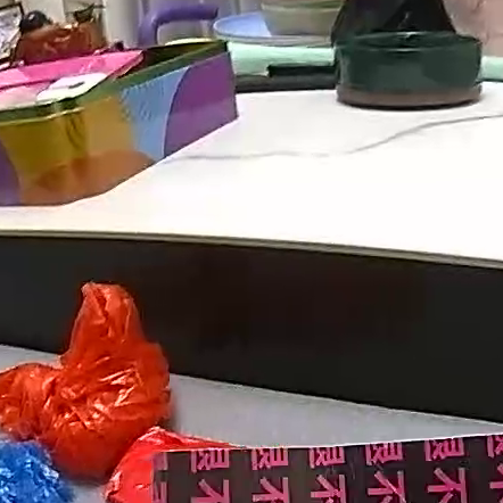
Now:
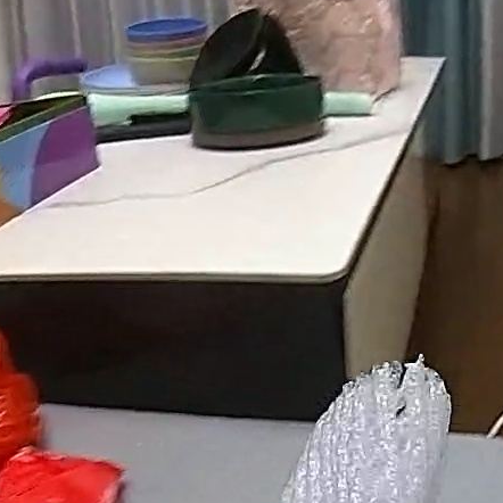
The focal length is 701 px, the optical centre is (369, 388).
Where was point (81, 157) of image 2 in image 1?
[219, 108]
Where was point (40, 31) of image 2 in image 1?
out of view
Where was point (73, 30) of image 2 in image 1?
out of view
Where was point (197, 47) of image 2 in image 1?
out of view
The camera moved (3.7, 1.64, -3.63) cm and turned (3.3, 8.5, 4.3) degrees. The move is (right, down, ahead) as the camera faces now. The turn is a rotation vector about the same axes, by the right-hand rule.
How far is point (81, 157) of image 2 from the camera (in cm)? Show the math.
In image 1: (219, 108)
Lens distortion: too large to triangulate
Depth by eye: about 59.8 cm
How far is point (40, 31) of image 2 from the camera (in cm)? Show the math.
In image 1: out of view, so can't triangulate
Depth by eye: about 202.0 cm
